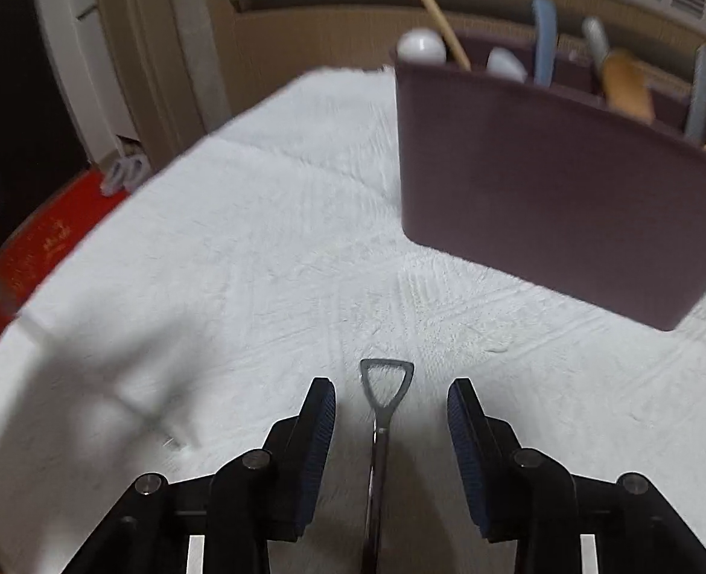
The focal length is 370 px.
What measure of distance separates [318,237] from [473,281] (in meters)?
0.094

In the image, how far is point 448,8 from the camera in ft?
0.933

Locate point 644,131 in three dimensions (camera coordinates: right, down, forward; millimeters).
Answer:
(105, -59, 96)

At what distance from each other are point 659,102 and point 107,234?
39.1 cm

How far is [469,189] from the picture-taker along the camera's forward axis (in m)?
0.165

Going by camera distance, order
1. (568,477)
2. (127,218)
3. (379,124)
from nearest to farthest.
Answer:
(568,477), (127,218), (379,124)

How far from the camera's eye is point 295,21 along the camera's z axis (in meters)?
0.383

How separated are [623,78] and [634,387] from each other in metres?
0.154

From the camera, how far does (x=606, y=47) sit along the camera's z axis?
131 mm

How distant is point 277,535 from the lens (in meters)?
0.066

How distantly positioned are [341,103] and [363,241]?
202mm

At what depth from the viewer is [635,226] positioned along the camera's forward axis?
0.410 feet

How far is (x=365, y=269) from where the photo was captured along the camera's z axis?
0.200m

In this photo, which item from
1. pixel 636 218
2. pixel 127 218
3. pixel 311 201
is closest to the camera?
pixel 636 218

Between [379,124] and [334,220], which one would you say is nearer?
[334,220]

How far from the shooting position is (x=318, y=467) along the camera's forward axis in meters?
0.091

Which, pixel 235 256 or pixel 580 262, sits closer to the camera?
pixel 580 262

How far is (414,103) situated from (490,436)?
0.134 m

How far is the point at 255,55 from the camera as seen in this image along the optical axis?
0.459 m

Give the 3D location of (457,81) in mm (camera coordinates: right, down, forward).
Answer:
(40, -82, 128)

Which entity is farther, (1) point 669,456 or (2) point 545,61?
(2) point 545,61

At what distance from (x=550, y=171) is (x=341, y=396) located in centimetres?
13.1

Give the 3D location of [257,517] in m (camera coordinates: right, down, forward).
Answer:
(-0.020, 0.046, 0.063)
